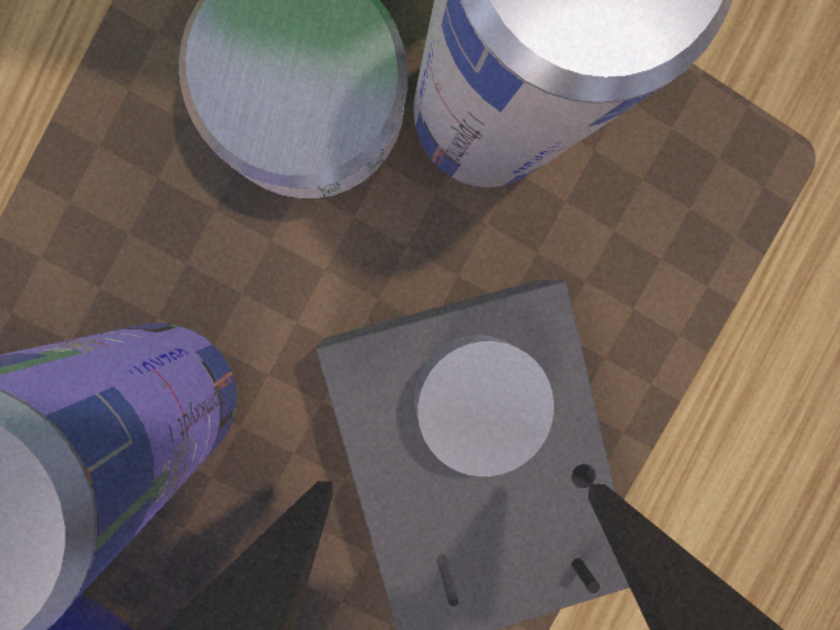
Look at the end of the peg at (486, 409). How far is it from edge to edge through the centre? ~5.0cm.
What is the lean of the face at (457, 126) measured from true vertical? ~0°.
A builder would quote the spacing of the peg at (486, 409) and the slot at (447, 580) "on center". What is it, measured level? ~7.7cm.
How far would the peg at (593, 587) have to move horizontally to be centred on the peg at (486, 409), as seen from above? ~8.4cm.
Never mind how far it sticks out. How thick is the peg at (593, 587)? ~0.5cm.
